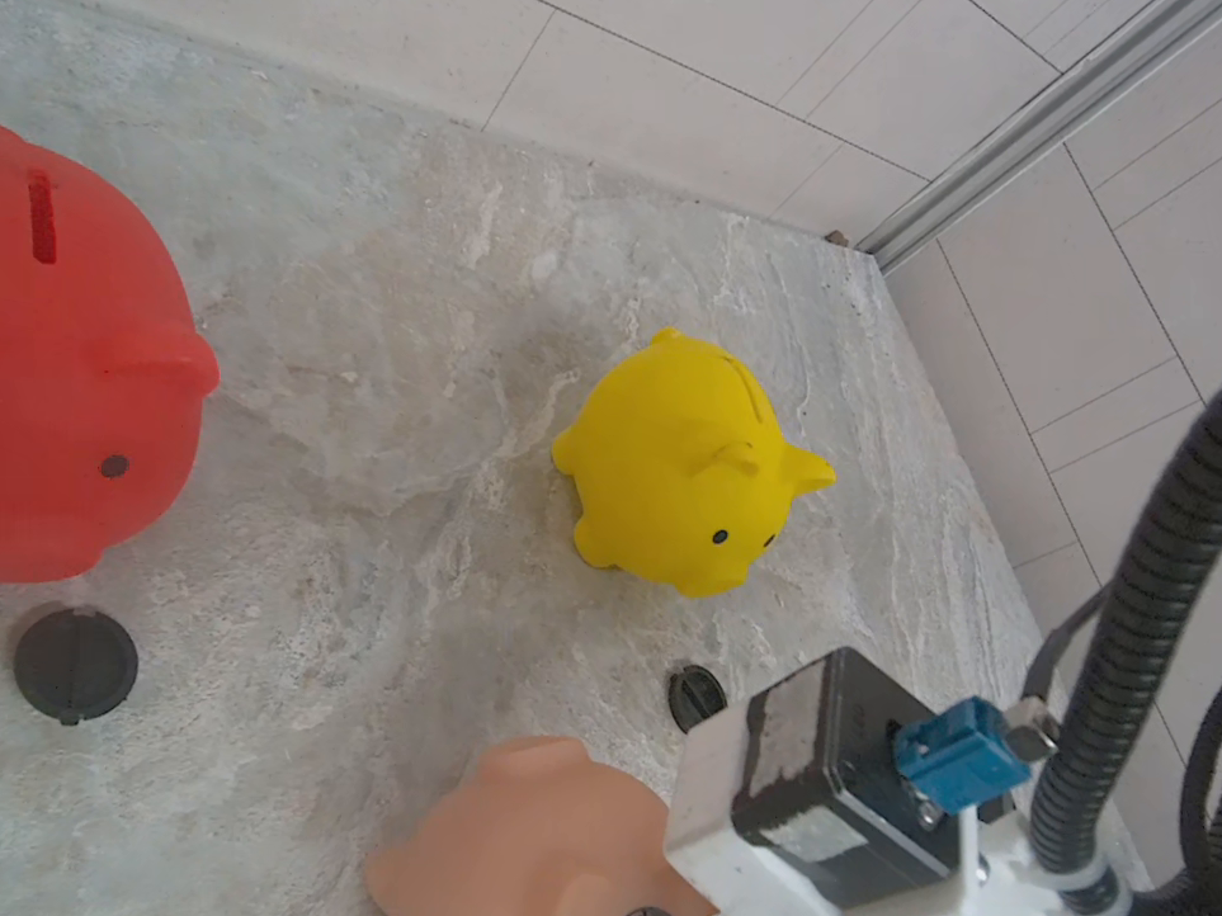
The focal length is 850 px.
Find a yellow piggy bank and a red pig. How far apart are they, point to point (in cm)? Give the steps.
Yellow piggy bank: pixel (673, 451), depth ≈ 38.1 cm
Red pig: pixel (4, 372), depth ≈ 21.3 cm
Difference across the image ≈ 18.9 cm
Depth difference = 38.1 - 21.3 = 16.8 cm
Straight-line distance = sqrt(difference across the image^2 + depth difference^2) = sqrt(18.9^2 + 16.8^2) = 25.3 cm
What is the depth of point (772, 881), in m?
0.160
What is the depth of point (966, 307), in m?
0.801
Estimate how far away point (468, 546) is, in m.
0.389
